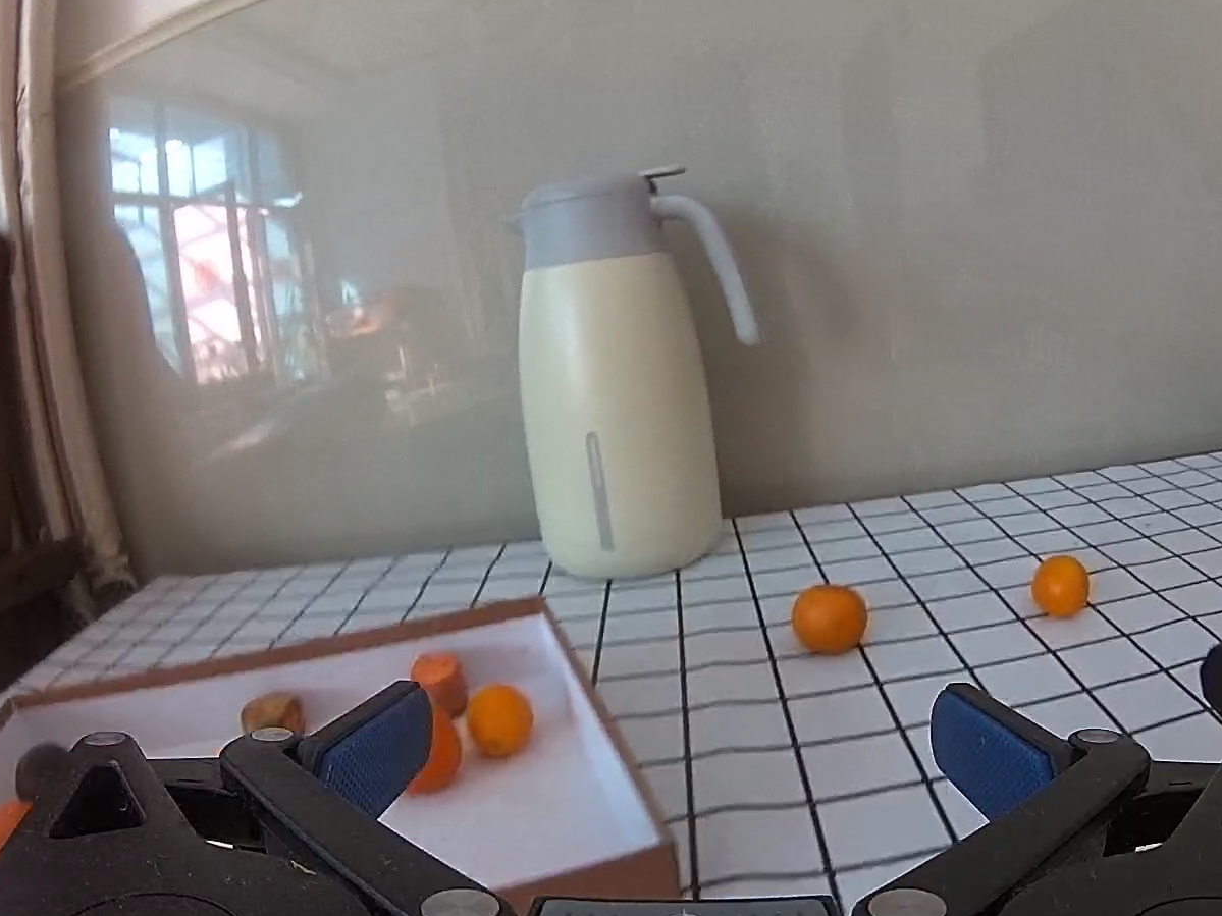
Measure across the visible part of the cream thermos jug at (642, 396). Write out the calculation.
Physical span ≈ 26.8 cm
Edge pixels: (626, 175), (655, 573)
Apparent span = sqrt((655 - 626)^2 + (573 - 175)^2) = 399 px
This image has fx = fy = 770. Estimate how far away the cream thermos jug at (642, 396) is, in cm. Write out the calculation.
Distance from the camera = focal length * physical span / apparent span = 770 * 26.8 / 399 = 51.7 cm
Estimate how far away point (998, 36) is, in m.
0.54
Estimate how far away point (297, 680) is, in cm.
35.5
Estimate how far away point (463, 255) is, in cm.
59.7
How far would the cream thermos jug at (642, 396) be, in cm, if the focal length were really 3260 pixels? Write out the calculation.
Distance from the camera = focal length * physical span / apparent span = 3260 * 26.8 / 399 = 219.0 cm
